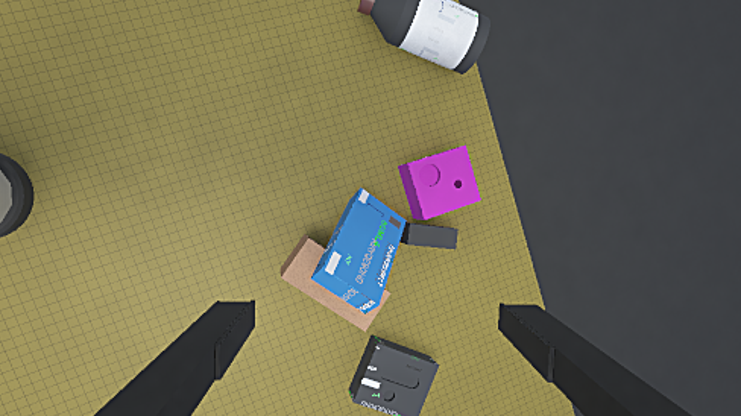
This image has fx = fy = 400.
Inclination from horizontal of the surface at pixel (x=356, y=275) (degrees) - 40°
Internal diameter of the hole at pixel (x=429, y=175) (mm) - 26mm
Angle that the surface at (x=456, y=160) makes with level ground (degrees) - 0°
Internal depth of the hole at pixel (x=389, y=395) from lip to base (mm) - 4mm
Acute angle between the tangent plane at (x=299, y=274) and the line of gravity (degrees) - 90°
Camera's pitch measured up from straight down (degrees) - 14°
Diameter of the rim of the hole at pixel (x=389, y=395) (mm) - 14mm
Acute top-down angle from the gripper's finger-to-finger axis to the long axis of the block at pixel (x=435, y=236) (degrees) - 6°
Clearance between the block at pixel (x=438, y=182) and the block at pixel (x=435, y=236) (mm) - 6mm
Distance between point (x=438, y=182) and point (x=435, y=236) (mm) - 62mm
